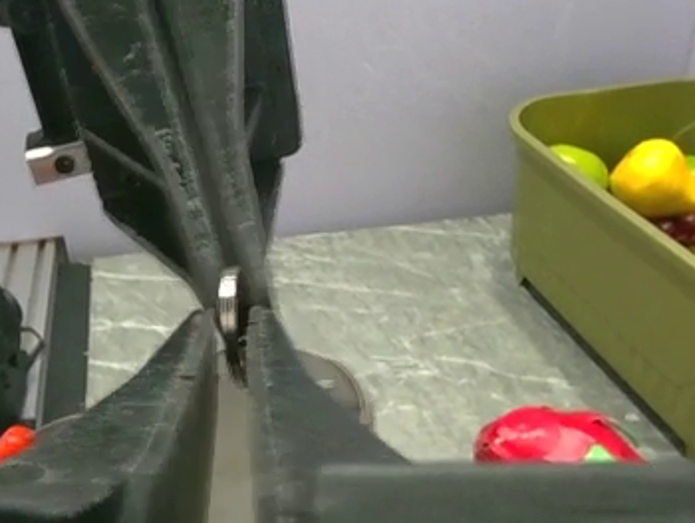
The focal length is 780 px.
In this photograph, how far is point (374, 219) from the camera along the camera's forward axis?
929 mm

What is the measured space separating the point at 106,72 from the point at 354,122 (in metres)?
0.704

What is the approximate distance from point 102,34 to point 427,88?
0.722m

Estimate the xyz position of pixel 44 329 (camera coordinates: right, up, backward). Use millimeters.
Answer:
(-285, -64, -711)

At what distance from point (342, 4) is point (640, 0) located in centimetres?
33.2

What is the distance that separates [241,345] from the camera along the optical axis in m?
0.153

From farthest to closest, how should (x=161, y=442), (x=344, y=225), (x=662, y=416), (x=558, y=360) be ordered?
(x=344, y=225) → (x=558, y=360) → (x=662, y=416) → (x=161, y=442)

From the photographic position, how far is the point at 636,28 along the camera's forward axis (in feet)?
2.901

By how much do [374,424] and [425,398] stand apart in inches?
2.61

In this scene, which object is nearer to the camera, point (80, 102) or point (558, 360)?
point (80, 102)

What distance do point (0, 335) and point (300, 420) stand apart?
1.633ft

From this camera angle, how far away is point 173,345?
0.120 metres

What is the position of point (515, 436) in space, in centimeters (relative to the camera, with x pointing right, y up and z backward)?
(10.3, -10.9, -50.7)

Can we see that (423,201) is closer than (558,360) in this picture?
No

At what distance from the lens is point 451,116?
882 millimetres

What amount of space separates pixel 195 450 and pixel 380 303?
0.658m

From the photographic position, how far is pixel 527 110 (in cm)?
75.6

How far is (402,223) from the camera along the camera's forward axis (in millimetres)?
936

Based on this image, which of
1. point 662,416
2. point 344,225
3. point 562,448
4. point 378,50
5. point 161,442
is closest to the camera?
point 161,442

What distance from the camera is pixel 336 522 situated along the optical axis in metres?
0.037

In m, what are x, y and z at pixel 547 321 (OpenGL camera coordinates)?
(0.184, -0.055, -0.756)

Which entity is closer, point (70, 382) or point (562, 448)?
point (562, 448)

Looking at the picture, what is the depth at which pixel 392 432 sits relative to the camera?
24.76 inches
